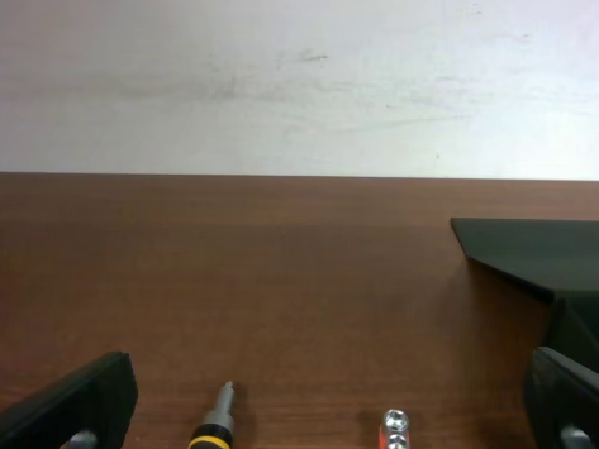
What's the depth of the spot at <188, 49> in this frame (cm)?
56.8 cm
What's the depth of the spot at <109, 350> in this frame (cm)?
34.2 cm
What's the depth of the spot at <450, 300> in this frame (cm)?
38.0 cm
What's the depth of the spot at <247, 315> in this frame (cm)?
37.3 cm
What's the depth of the spot at <243, 116> in this frame (cm)?
60.7 cm
